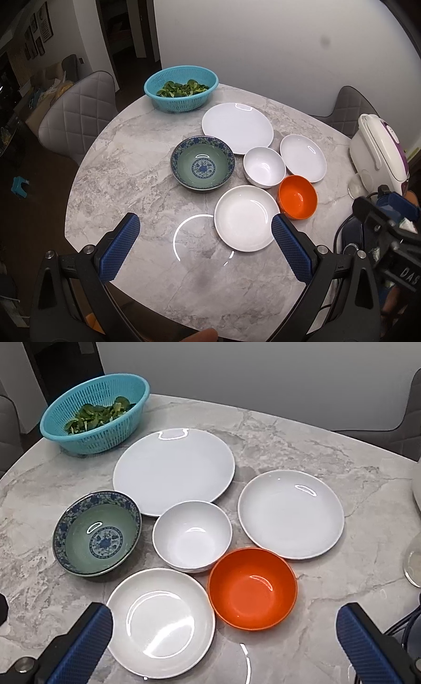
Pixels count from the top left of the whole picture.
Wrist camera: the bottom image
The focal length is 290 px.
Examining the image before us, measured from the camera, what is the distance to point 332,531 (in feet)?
1.409

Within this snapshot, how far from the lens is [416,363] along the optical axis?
0.648m

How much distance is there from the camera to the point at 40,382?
184.3cm

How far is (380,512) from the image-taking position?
44.6cm

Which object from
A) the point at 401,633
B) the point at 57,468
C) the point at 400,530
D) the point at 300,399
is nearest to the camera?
the point at 401,633

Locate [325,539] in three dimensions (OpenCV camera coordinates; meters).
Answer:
(0.181, 0.041, 0.422)

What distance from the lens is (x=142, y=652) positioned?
340 millimetres

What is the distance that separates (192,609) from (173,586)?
0.134ft

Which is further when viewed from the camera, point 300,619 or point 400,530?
point 400,530

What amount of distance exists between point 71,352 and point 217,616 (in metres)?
3.769

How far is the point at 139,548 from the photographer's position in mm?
435

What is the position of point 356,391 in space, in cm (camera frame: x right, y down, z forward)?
(50.7, -43.5, 84.5)

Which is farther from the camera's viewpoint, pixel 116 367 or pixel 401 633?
pixel 116 367

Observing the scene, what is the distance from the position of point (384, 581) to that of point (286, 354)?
2.667 ft

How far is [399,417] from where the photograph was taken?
831mm

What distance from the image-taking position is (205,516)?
0.421 meters

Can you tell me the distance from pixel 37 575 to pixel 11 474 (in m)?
0.325
